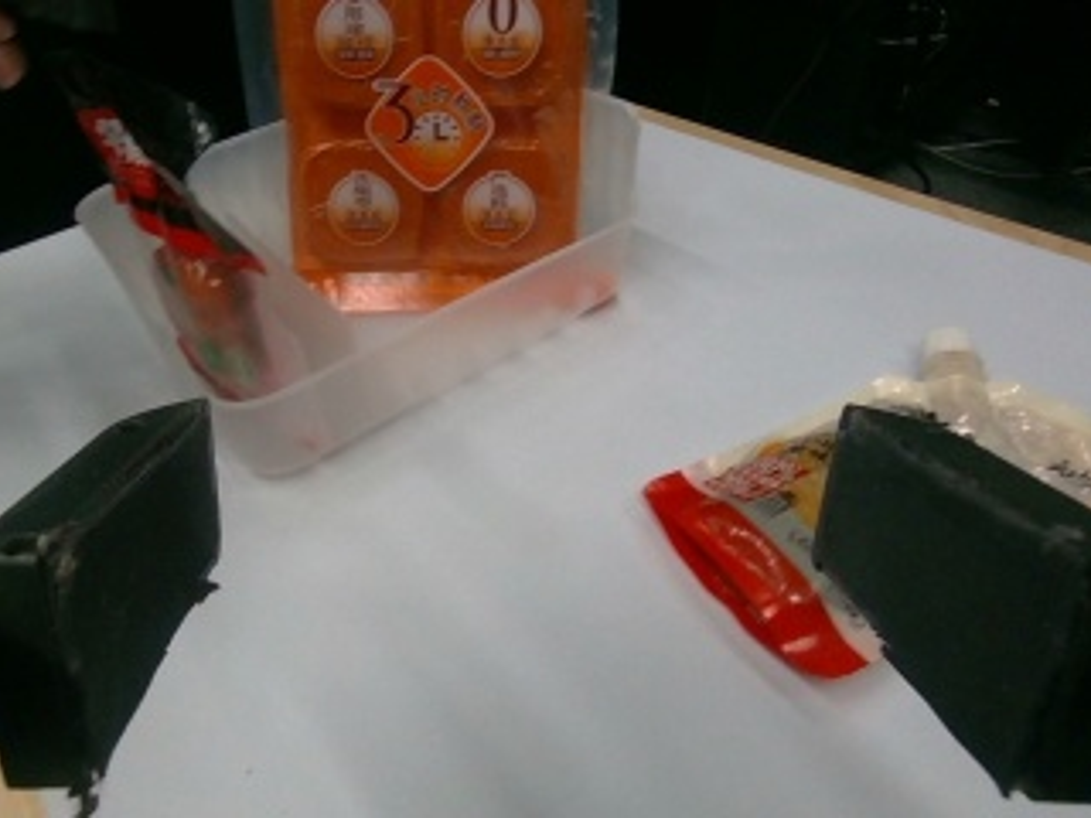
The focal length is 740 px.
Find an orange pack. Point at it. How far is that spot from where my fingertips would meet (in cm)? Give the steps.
Where the fingertips would meet: at (500, 451), depth ≈ 11.2 cm
Orange pack: at (431, 86), depth ≈ 34.6 cm
Forward = object depth − fingertip depth = 34.6 − 11.2 = 23.4 cm
Right of the fingertips ≈ -1.4 cm
Down from the fingertips ≈ -15.7 cm
Total distance = √(forward² + right² + down²) = √(23.4² + (-1.4)² + (-15.7)²) = 28.2 cm
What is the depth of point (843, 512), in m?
0.083
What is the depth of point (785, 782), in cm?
20.7
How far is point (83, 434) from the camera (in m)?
0.352
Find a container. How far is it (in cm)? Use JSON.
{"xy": [386, 359], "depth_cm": 30.2}
